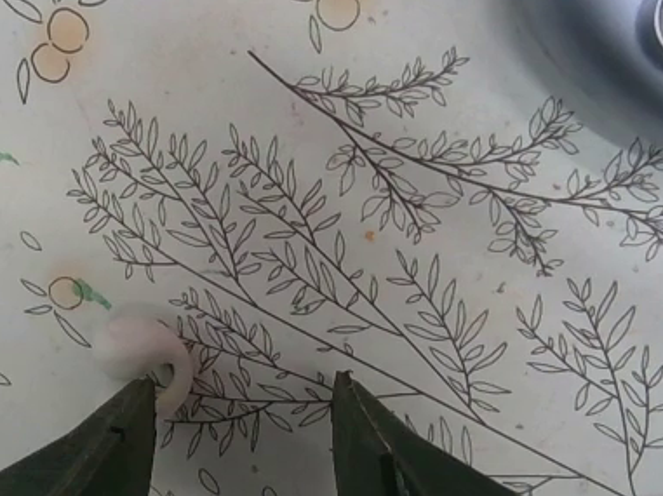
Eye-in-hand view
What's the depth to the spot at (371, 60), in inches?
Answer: Close to 5.7in.
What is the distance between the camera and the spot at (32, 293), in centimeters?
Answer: I'd say 15.6cm.
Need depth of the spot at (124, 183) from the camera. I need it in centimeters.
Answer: Around 15.1cm.
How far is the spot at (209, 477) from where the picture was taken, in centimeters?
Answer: 16.0cm.
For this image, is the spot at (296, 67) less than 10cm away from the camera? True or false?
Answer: False
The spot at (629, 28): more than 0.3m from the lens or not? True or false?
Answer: False
